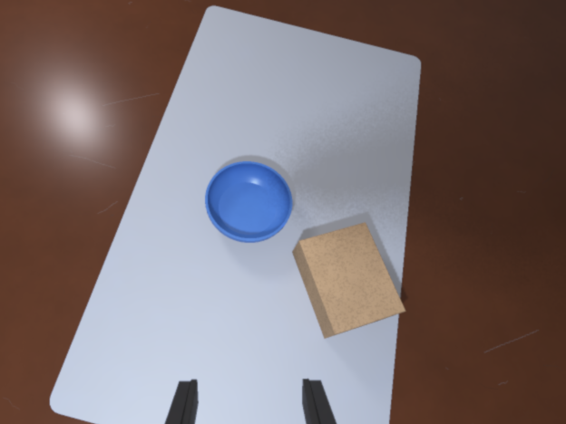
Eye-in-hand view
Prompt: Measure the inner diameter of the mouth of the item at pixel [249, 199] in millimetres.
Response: 96 mm

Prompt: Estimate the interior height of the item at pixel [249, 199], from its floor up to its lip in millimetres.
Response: 24 mm

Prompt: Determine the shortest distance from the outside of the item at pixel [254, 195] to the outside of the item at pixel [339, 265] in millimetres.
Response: 24 mm

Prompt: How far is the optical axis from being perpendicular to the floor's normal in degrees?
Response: 64 deg

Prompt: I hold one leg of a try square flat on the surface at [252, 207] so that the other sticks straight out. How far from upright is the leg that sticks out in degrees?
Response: 0 deg

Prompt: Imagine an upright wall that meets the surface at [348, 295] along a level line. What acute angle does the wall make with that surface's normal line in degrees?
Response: 0 deg

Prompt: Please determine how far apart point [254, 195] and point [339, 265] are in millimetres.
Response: 135 mm

